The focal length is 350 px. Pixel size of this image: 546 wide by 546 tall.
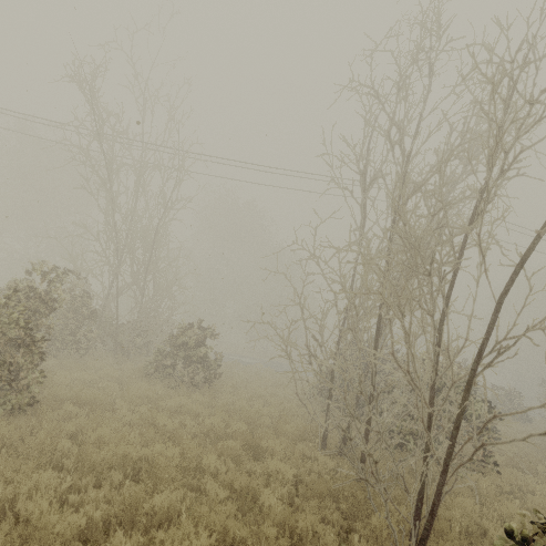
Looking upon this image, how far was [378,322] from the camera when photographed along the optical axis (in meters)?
7.68

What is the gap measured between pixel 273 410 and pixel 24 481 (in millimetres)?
8136

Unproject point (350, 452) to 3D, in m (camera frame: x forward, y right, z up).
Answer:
(10.04, 2.15, -5.04)

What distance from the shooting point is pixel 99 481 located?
570 centimetres

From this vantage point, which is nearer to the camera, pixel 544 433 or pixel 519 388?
pixel 544 433

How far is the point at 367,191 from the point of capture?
933 centimetres

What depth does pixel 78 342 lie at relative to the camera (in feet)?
47.1

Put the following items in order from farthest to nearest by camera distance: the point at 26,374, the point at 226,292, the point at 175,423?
the point at 226,292
the point at 175,423
the point at 26,374

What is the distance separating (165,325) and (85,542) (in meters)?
15.2

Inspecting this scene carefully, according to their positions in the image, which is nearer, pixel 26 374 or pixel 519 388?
pixel 26 374

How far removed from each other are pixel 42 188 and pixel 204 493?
1342 inches

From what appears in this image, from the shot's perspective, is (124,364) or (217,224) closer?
(124,364)

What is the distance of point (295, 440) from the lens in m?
9.66

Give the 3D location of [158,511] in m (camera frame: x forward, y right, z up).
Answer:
(5.02, -1.64, -3.40)

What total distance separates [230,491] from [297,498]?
1.21 m

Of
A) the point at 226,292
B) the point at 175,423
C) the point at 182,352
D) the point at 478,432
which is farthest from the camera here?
the point at 226,292

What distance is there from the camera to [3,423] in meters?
6.06

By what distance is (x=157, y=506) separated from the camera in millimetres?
5041

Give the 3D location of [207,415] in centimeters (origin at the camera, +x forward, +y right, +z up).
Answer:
(1011, -189, -410)

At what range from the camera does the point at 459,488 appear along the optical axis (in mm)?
8047
